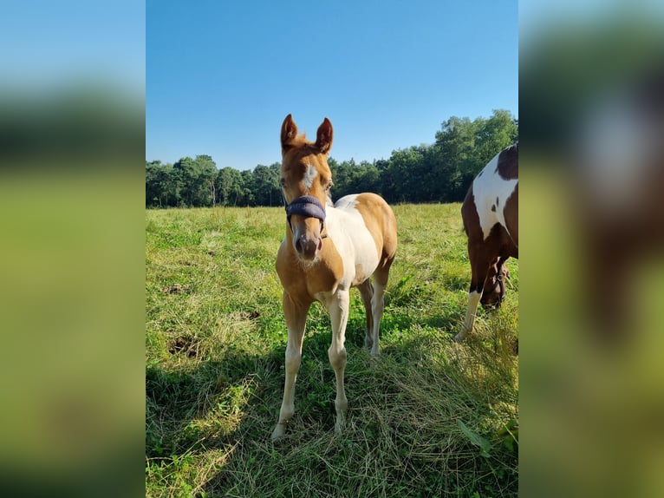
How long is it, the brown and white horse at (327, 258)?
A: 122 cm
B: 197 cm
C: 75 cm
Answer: A: 122 cm
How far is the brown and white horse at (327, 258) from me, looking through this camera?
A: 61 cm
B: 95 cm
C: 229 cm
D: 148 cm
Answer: D: 148 cm
